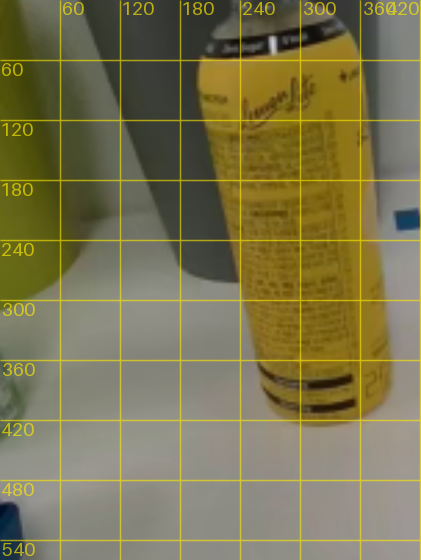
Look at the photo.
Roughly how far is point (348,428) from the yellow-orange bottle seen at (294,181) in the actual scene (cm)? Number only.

11.8

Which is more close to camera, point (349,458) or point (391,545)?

point (391,545)

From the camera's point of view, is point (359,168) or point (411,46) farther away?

point (411,46)

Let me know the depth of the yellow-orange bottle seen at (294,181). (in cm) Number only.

24.1

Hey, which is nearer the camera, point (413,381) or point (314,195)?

point (314,195)

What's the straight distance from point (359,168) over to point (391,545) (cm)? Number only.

14.0

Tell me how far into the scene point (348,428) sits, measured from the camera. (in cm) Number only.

29.0

